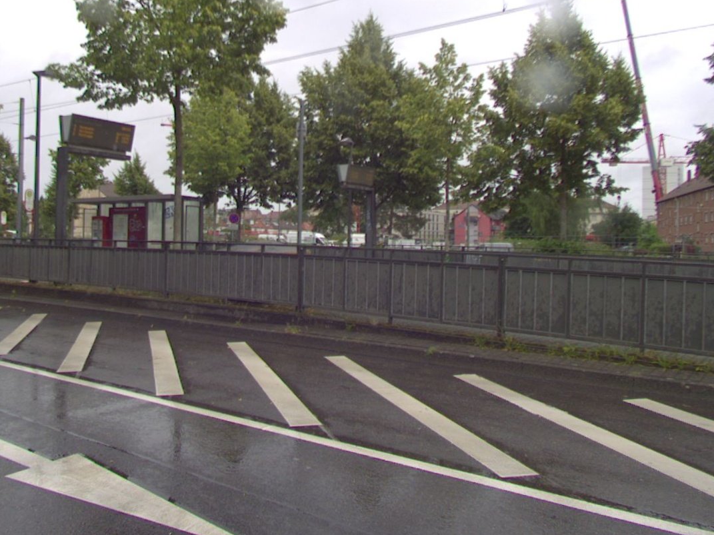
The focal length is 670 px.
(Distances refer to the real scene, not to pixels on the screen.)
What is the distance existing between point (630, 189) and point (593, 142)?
268cm

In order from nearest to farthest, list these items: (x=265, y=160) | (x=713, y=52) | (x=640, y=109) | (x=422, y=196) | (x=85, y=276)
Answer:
(x=85, y=276)
(x=713, y=52)
(x=640, y=109)
(x=422, y=196)
(x=265, y=160)

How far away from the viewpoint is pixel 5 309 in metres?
12.1

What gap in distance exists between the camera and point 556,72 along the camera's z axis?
29.1m

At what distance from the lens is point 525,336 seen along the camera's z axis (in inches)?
317

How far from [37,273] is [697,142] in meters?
25.7

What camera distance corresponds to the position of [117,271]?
1160 cm

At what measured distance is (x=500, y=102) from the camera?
3105cm

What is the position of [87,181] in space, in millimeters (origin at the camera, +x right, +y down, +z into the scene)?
(-13008, -3993, 30495)

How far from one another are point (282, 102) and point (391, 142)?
11.1 m

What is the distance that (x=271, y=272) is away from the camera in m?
9.71

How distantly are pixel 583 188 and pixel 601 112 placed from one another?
13.7 ft

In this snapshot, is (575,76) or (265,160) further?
(265,160)

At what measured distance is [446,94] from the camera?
20.5 metres

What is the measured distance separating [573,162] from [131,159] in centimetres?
2283

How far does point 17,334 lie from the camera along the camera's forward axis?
9.22 m

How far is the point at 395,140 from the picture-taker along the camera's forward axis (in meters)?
32.8

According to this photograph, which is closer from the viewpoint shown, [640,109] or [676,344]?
[676,344]

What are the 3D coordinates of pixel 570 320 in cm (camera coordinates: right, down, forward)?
(223, 53, 755)

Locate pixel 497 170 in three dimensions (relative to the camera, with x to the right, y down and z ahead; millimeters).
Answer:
(6458, -4492, 32377)

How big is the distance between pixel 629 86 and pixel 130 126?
23.0 meters

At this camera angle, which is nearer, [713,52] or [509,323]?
[509,323]

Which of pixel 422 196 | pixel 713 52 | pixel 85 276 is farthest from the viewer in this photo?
pixel 422 196
